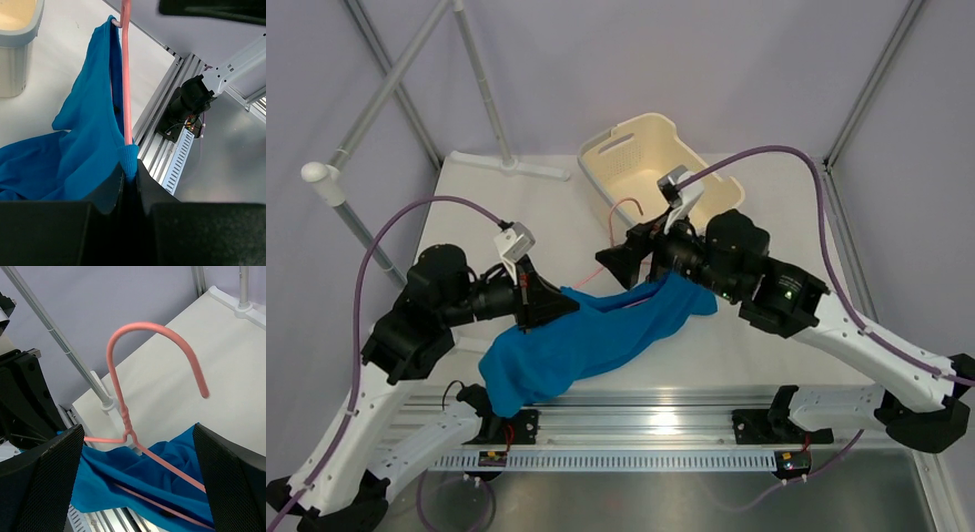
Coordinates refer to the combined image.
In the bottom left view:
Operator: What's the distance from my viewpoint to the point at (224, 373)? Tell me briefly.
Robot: Looks like 24.3 in.
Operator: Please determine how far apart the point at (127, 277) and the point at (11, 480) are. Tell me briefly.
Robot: Roughly 29.6 in in a straight line.
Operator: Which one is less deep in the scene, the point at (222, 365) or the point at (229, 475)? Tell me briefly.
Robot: The point at (229, 475) is closer to the camera.
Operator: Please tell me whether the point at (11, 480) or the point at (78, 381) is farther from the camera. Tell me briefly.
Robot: The point at (78, 381) is more distant.
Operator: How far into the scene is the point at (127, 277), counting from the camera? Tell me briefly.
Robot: 27.4 in, roughly.
